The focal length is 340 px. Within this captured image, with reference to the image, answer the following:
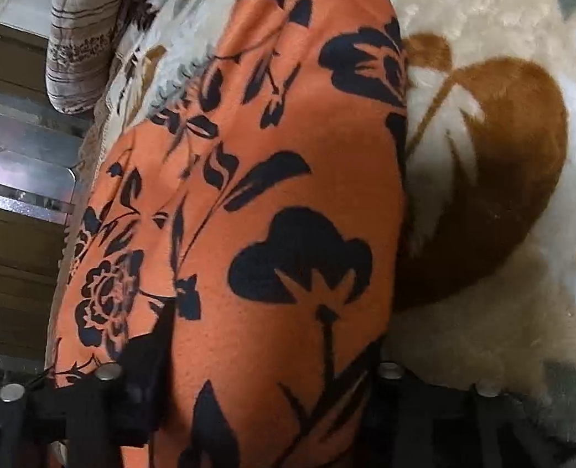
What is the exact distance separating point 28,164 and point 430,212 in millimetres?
1074

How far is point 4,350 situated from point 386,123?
42.95 inches

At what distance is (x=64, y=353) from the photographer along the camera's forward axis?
18.4 centimetres

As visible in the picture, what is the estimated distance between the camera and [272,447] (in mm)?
68

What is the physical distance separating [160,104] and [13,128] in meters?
0.831

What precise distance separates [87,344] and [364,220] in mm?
179

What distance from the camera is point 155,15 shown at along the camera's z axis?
424 millimetres

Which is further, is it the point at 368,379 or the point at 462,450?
the point at 368,379

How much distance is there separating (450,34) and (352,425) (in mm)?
142

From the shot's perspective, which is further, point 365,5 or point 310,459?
point 365,5

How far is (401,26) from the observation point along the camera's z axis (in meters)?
0.128

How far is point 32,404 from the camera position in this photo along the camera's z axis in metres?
0.061

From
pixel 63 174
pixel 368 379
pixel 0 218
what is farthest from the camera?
pixel 63 174

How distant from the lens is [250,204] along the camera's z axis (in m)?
0.088

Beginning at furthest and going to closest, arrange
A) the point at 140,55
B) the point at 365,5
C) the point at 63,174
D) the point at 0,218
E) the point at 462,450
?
the point at 63,174, the point at 0,218, the point at 140,55, the point at 365,5, the point at 462,450

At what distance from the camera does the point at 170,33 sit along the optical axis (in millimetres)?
364

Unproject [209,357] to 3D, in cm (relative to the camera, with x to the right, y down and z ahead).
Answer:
(-1.8, 3.0, 7.6)

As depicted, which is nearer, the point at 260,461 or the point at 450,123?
the point at 260,461

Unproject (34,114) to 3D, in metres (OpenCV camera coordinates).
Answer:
(-0.777, -0.366, 0.787)

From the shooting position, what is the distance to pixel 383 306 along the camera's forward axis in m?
0.085

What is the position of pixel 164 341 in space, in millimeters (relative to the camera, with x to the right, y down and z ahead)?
(-35, 32, 91)

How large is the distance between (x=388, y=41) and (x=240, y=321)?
0.330 ft

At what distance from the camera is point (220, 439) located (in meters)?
0.068
